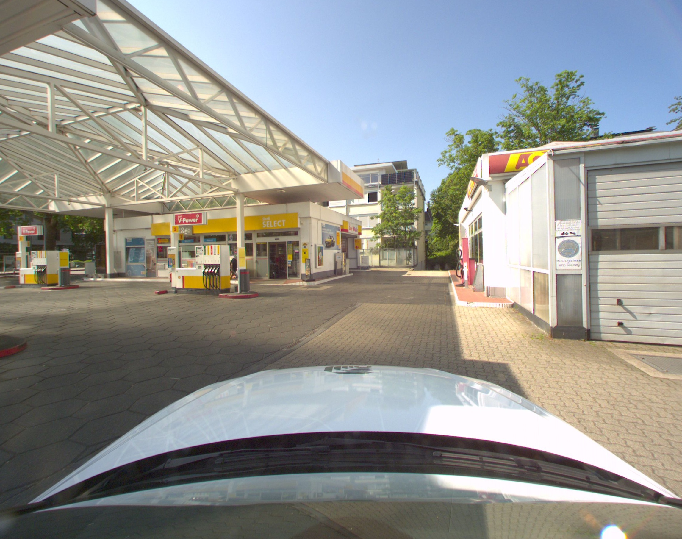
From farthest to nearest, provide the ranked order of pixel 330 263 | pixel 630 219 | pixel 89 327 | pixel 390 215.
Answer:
pixel 390 215 > pixel 330 263 > pixel 89 327 > pixel 630 219

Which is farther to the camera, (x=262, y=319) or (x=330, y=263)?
(x=330, y=263)

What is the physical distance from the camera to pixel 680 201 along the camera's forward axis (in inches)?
184

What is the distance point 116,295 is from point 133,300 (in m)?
1.91

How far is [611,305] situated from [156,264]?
22.7 m

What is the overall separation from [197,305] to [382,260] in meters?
25.6

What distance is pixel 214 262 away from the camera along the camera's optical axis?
11.3 metres

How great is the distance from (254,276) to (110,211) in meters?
11.9

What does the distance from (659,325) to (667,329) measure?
119 mm

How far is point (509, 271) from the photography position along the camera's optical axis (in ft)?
28.7

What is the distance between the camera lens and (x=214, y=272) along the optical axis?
1133 centimetres

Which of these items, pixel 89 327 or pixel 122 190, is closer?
pixel 89 327

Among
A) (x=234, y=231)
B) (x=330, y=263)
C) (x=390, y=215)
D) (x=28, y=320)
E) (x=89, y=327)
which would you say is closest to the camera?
(x=89, y=327)

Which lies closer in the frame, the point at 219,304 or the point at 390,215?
the point at 219,304

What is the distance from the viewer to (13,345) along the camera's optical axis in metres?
4.90

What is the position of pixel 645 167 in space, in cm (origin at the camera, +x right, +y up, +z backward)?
(515, 171, -476)

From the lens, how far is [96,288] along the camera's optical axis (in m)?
14.0

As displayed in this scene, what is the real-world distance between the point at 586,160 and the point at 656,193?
3.89 feet

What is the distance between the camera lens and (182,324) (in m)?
6.60

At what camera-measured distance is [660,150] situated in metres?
4.67

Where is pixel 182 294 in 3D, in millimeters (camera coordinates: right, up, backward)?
(-6248, -957, -11497)

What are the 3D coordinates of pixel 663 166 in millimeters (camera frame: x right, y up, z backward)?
(5399, 1710, -4700)

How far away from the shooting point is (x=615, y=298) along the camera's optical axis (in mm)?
5045
